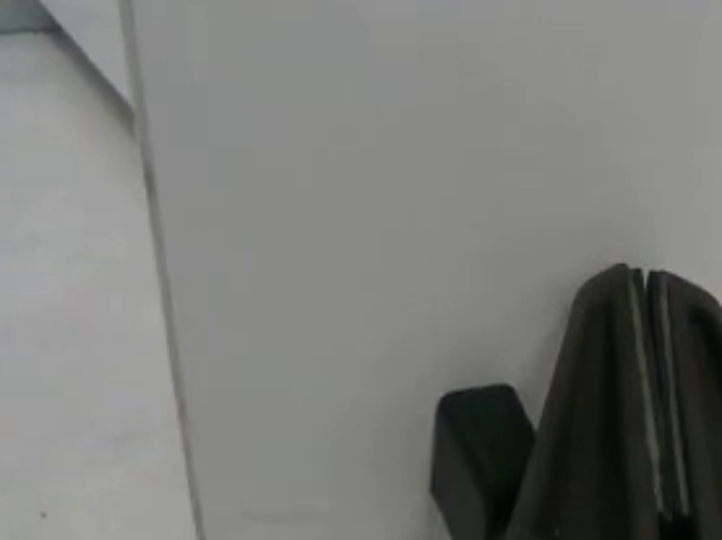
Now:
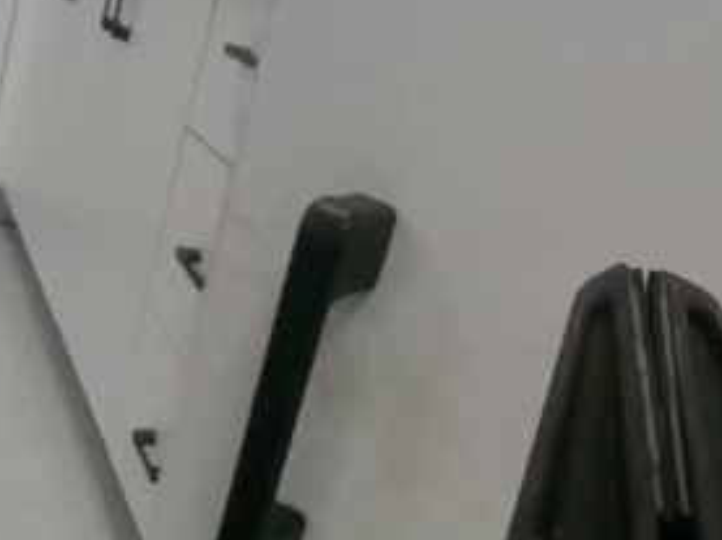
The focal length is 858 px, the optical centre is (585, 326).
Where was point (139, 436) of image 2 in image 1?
hidden
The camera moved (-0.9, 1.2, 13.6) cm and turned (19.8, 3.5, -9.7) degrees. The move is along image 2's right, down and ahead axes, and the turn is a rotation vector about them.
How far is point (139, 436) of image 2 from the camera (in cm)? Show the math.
Match in image 1: hidden, so can't triangulate
Depth ≈ 100.7 cm
